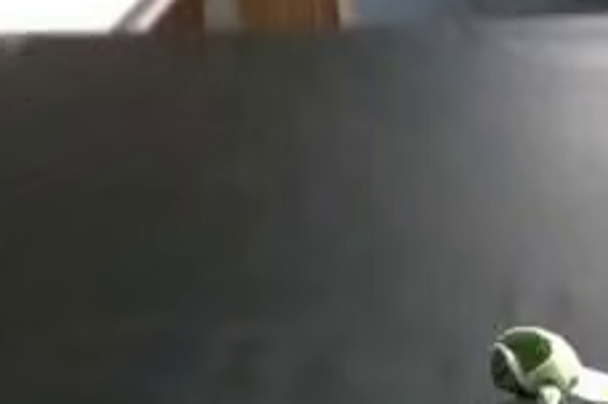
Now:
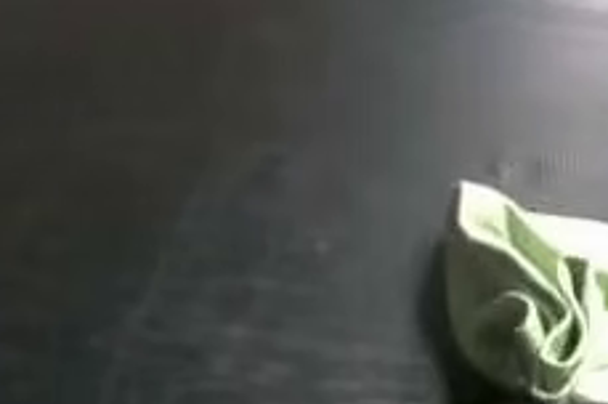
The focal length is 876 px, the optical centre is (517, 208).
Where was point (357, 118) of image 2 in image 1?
[348, 264]
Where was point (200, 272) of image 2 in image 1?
out of view
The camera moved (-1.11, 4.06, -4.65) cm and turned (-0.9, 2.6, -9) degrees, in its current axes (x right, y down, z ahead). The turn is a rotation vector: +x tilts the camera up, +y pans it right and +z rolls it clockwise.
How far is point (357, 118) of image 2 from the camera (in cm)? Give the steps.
Same point in image 1: (348, 264)
Lens distortion: small
With the camera's turn undone = (348, 264) rotated by (0.9, -2.6, 9) degrees = (301, 220)
Parallax in y = 220 - 118 = 102 px
Pixels from centre = 220 - 208 = 12 px
Depth = (focal length × move down - pixels from centre × move ahead) / parallax = (876 × 4.06 - 12 × (-4.65)) / 102 = (3556.56 - (-55.8)) / 102 = 3612.36 / 102 = 35.4 cm
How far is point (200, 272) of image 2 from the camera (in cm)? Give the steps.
Same point in image 1: out of view, so can't triangulate
Estimated depth ≈ 25.4 cm
